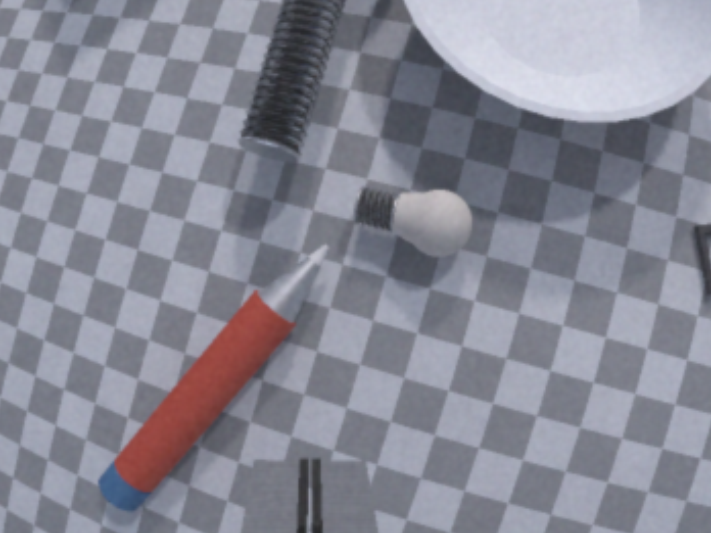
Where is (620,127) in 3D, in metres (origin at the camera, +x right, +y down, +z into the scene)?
(0.085, -0.044, 0.187)

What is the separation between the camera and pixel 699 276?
0.178 m

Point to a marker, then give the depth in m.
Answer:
(209, 386), 0.181 m

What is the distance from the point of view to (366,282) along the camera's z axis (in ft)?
0.637

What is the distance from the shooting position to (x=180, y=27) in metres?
0.216

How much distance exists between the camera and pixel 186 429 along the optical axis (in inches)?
7.18

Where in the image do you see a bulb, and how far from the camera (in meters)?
[417,217], 0.176 meters

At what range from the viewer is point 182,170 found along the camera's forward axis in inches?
8.21

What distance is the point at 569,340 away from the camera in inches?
7.18

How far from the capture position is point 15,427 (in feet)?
0.682

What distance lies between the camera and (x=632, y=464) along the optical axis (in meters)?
0.175

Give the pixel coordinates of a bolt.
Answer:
(313, 13)
